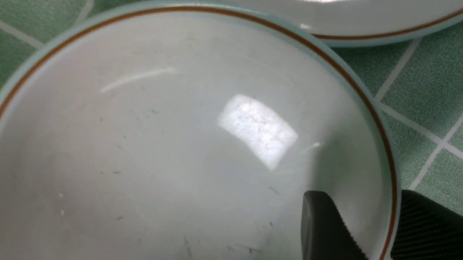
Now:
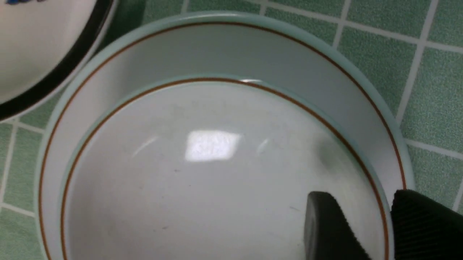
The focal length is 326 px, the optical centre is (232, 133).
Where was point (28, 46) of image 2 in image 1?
out of view
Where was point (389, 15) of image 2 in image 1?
out of view
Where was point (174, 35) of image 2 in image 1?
out of view
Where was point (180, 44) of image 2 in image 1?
out of view
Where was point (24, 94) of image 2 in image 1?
out of view
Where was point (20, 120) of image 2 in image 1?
out of view
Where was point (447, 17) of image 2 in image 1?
out of view
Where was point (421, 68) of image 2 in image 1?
out of view
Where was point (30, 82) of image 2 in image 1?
out of view
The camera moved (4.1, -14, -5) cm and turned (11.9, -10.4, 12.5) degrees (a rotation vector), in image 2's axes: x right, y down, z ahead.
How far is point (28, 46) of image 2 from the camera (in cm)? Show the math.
In image 1: out of view, so can't triangulate
Depth by eye ≈ 16.5 cm
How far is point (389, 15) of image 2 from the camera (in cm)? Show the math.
In image 1: out of view, so can't triangulate
Depth by eye ≈ 15.5 cm
